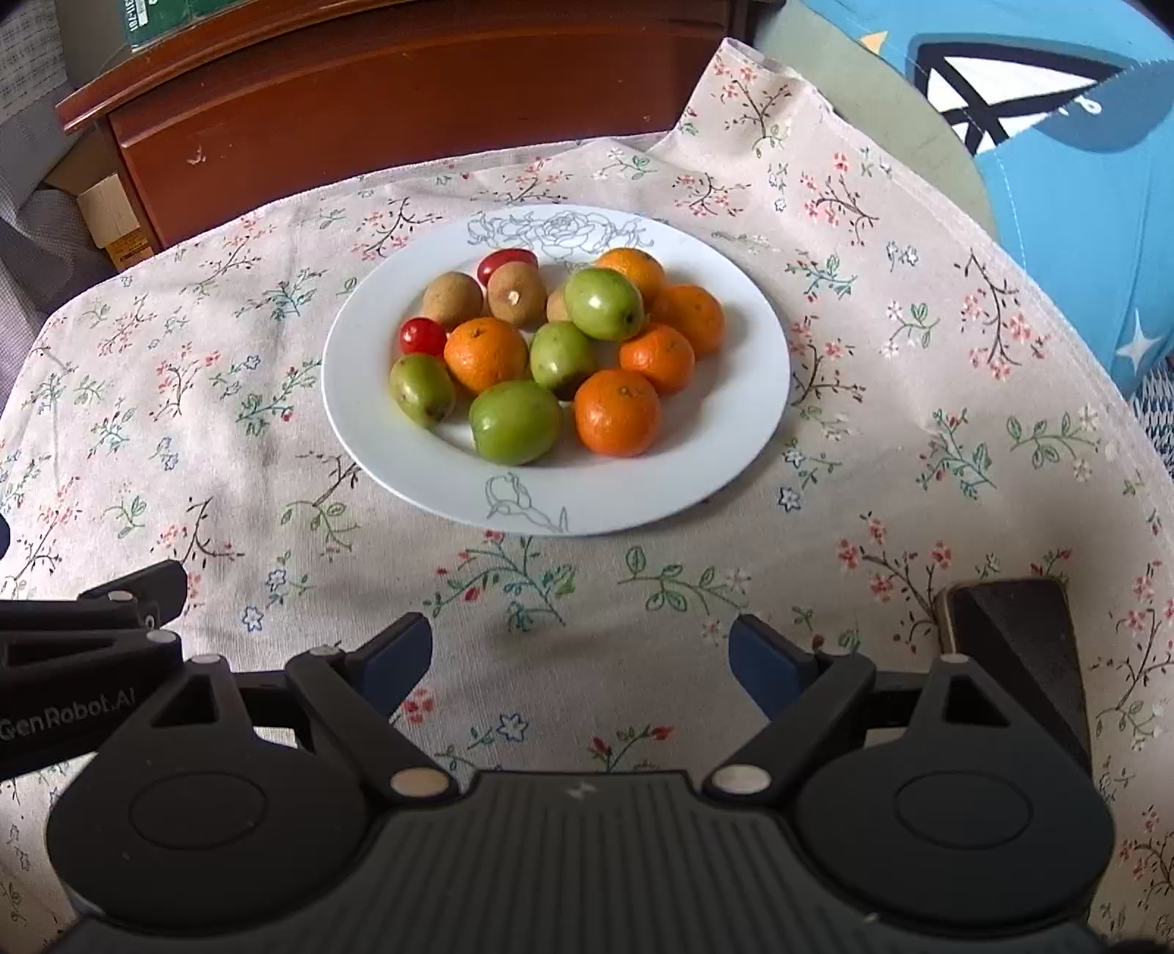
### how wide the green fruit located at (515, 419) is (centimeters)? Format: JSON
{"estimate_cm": 3.1}

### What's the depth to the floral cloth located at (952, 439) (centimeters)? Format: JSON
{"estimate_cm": 20.6}

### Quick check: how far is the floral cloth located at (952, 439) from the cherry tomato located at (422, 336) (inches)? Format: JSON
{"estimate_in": 9.3}

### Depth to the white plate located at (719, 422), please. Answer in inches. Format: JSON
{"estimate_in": 8.1}

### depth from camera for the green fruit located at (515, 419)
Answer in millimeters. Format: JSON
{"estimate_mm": 181}

